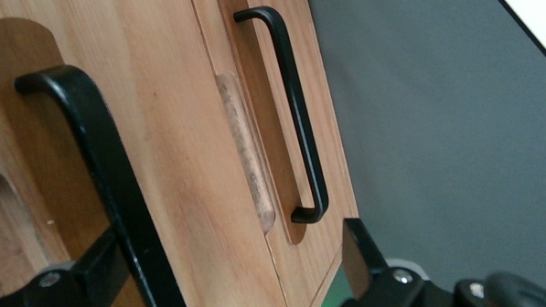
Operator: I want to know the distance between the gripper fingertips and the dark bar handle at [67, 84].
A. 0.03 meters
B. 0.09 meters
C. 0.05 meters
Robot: B.
